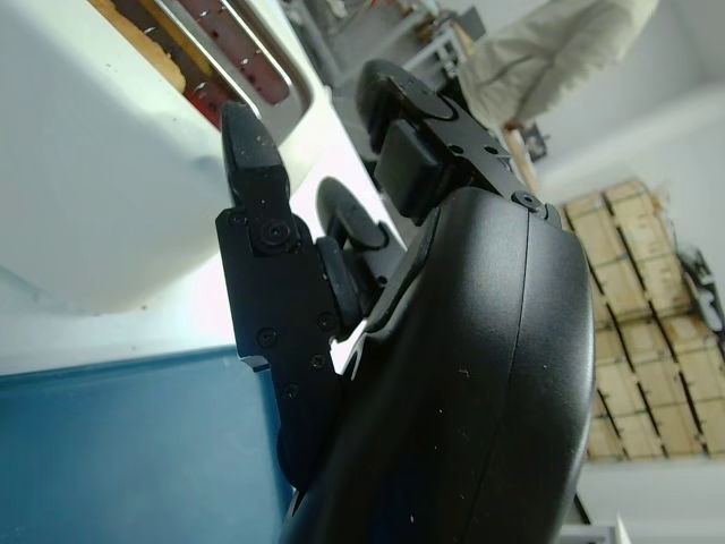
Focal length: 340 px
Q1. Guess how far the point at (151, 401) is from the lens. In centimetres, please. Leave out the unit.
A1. 21.1

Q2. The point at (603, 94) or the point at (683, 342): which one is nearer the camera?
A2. point at (683, 342)

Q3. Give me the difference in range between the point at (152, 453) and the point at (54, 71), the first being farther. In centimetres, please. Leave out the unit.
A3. 11.1

